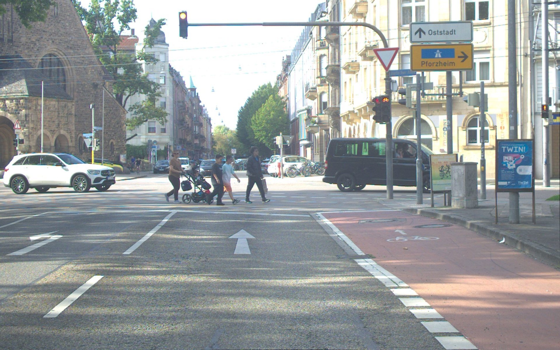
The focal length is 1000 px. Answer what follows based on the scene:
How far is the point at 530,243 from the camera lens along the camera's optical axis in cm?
1489

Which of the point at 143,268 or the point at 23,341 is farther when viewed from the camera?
the point at 143,268

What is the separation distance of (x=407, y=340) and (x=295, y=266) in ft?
17.9

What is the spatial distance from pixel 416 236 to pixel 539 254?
3.68 metres

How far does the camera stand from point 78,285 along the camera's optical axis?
36.6 ft

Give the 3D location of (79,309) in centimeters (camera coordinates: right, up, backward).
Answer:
(-189, -131, -951)

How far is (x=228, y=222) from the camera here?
2123 centimetres

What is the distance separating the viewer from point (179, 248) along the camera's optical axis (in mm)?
15782

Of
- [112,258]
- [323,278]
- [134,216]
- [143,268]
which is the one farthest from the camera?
[134,216]

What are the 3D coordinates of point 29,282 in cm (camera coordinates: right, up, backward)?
(-288, -128, -1158)

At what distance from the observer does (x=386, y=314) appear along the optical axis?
938 cm

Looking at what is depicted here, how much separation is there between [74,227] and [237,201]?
913 centimetres

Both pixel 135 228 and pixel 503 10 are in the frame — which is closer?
pixel 135 228

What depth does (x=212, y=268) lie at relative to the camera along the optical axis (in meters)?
13.2

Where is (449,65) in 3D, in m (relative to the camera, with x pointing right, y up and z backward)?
(4.10, 2.50, -23.84)

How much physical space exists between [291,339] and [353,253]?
23.9 feet

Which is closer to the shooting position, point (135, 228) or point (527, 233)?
point (527, 233)

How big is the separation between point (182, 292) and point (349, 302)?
1939 mm

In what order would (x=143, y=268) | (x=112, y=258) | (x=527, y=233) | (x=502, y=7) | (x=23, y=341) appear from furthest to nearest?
(x=502, y=7) > (x=527, y=233) > (x=112, y=258) > (x=143, y=268) > (x=23, y=341)

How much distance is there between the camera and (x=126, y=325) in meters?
8.73

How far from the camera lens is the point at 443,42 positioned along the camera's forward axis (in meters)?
23.9

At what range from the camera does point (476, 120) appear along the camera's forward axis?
60216mm

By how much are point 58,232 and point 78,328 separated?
10876mm
